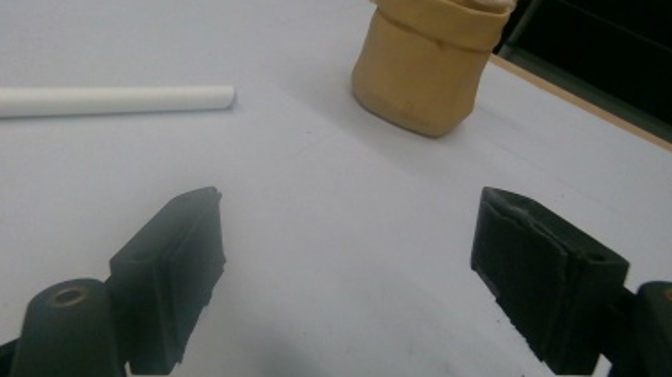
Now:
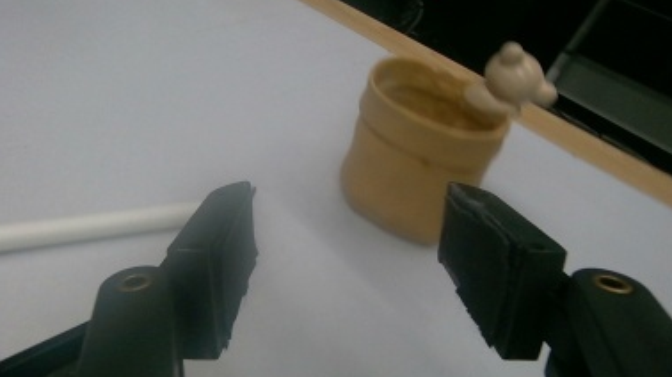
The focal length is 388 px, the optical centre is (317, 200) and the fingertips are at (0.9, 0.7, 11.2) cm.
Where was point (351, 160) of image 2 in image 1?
[365, 57]
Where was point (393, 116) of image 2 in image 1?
[414, 0]
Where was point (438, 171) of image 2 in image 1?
[451, 51]
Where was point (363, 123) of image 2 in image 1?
[380, 17]
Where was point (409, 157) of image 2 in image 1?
[426, 40]
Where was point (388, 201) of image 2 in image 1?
[402, 89]
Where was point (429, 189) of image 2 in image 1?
[443, 69]
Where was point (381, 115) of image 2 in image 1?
[401, 3]
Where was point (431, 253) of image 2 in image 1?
[443, 147]
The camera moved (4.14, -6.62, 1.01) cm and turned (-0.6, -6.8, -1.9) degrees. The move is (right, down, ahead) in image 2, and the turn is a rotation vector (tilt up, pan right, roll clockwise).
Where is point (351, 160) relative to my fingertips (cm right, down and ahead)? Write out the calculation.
In image 1: (365, 57)
Lens distortion: small
With the camera's turn undone = (365, 57) rotated by (0.6, 6.8, 1.9) degrees = (418, 52)
Shift in y = 52 − 160 = -108 px
Pixels from centre = 52 − 200 = -148 px
Depth = (focal length × move down − pixels from centre × move ahead) / shift = (388 × (-6.62) − (-148) × 1.01) / (-108) = (-2568.56 − (-149.48)) / (-108) = -2419.08 / (-108) = 22.4 cm
Right of the camera = (x − centre x) × depth / focal length = (351 − 317) × 22.4 / 388 = 2.0 cm
Down from the camera = (y − centre y) × depth / focal length = (160 − 200) × 22.4 / 388 = -2.3 cm
From the fingertips = (right, down, depth) − fingertips = (2.0, -2.3, 22.4) − (0.9, 0.7, 11.2) = (1.1, -3.0, 11.2) cm
If I closed now, would that point be between the fingertips? no
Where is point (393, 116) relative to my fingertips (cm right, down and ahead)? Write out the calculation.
In image 1: (414, 0)
Lens distortion: small
With the camera's turn undone = (414, 0) rotated by (0.6, 6.8, 1.9) degrees = (472, -9)
Shift in y = -9 − 116 = -125 px
Pixels from centre = -9 − 200 = -209 px
Depth = (focal length × move down − pixels from centre × move ahead) / shift = (388 × (-6.62) − (-209) × 1.01) / (-125) = (-2568.56 − (-211.09)) / (-125) = -2357.47 / (-125) = 18.9 cm
Right of the camera = (x − centre x) × depth / focal length = (393 − 317) × 18.9 / 388 = 3.7 cm
Down from the camera = (y − centre y) × depth / focal length = (116 − 200) × 18.9 / 388 = -4.1 cm
From the fingertips = (right, down, depth) − fingertips = (3.7, -4.1, 18.9) − (0.9, 0.7, 11.2) = (2.8, -4.8, 7.7) cm
If I closed now, would that point be between the fingertips? no
